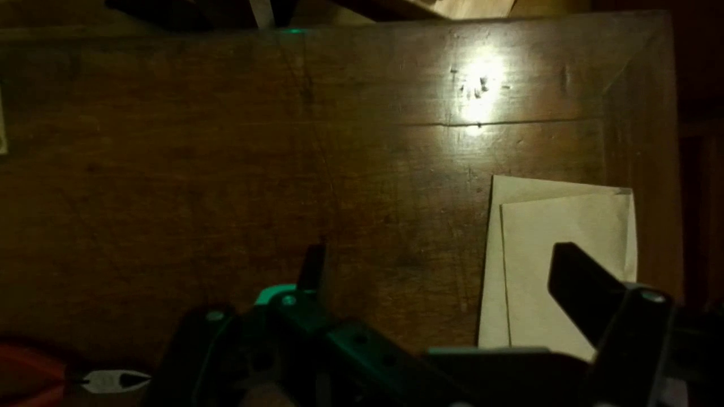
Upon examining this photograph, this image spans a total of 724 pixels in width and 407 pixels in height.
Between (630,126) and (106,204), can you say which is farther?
(630,126)

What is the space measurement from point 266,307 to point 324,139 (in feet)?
0.598

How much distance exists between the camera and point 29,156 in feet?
0.855

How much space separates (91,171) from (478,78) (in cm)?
26.3

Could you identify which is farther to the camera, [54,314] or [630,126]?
[630,126]

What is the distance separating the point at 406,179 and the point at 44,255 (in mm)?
240

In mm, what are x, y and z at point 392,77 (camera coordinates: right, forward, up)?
(19, 284, 88)

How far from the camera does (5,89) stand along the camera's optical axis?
0.256 m

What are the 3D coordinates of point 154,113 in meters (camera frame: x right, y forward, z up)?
(-0.135, 0.268, 0.059)

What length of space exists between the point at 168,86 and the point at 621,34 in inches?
12.45

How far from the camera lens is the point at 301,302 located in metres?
0.115

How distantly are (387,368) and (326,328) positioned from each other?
20mm

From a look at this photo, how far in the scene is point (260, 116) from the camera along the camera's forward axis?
10.84 inches

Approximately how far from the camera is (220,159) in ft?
0.900

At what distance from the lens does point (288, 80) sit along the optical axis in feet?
0.906

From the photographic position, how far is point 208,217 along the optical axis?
27.6cm

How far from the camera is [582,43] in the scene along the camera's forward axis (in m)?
0.296

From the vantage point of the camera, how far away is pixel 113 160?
0.267m

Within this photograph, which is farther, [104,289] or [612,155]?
[612,155]

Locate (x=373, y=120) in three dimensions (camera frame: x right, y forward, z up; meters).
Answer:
(0.006, 0.284, 0.059)

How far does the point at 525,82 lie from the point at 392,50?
0.097m
